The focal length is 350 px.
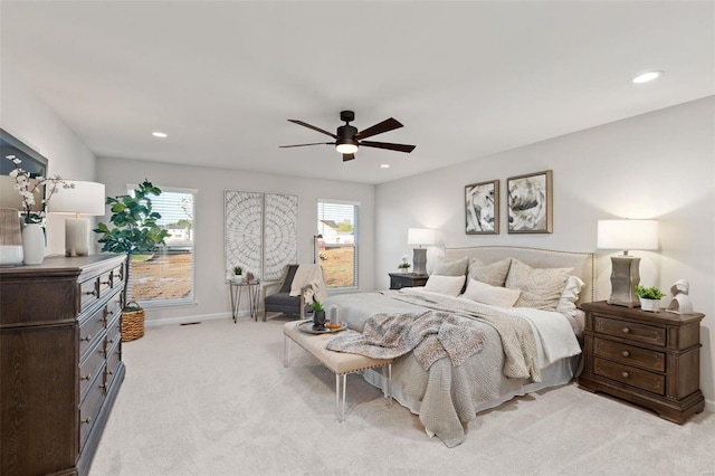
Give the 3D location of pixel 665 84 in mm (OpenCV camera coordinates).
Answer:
(2316, -1156, 2646)

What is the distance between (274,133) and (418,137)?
5.33 feet

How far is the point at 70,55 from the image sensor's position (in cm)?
226

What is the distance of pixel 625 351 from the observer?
290 cm

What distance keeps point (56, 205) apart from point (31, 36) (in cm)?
106

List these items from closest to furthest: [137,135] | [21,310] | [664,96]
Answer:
[21,310], [664,96], [137,135]

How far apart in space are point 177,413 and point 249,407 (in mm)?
532

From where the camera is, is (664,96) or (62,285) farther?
(664,96)

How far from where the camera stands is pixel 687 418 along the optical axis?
2.64 metres

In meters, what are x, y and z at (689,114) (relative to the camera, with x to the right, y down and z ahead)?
(2.82, -1.05, 2.98)

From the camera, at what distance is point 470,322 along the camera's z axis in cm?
288

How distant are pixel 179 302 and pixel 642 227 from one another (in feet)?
19.5

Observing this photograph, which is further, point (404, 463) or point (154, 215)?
point (154, 215)

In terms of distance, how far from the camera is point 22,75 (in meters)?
2.51

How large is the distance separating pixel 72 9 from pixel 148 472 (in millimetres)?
2542

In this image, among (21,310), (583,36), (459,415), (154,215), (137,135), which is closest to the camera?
(21,310)

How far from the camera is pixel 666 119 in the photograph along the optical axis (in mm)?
3127

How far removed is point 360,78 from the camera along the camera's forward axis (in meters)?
2.56

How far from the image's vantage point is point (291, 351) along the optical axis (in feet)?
13.7

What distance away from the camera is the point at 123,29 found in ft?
6.51

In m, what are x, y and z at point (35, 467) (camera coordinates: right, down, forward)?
(-1.58, 1.12, 1.72)

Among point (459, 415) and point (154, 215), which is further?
point (154, 215)

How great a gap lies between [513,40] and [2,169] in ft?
10.5
